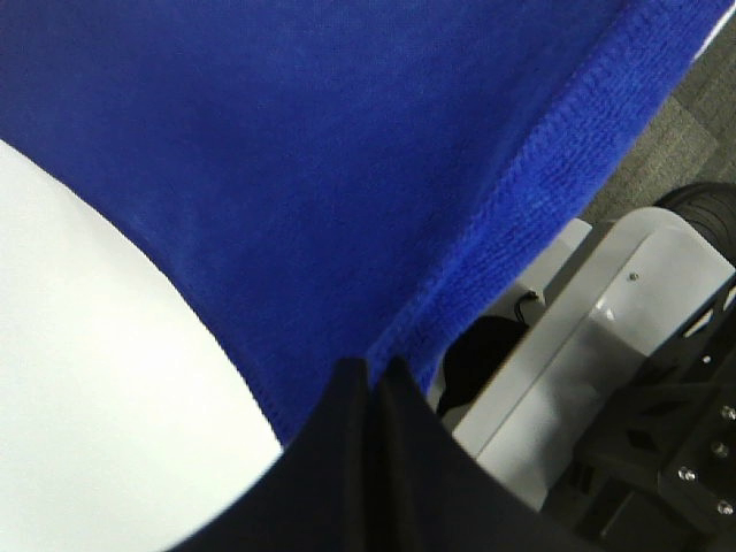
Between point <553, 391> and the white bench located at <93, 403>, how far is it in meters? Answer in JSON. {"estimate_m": 0.425}
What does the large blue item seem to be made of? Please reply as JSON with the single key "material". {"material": "fabric"}
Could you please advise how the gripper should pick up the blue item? Please pinch it gently by an edge or a fold and lift it slowly so that it doesn't snag.
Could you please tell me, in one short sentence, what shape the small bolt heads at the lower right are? The small bolt heads are round.
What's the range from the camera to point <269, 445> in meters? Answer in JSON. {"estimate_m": 0.354}
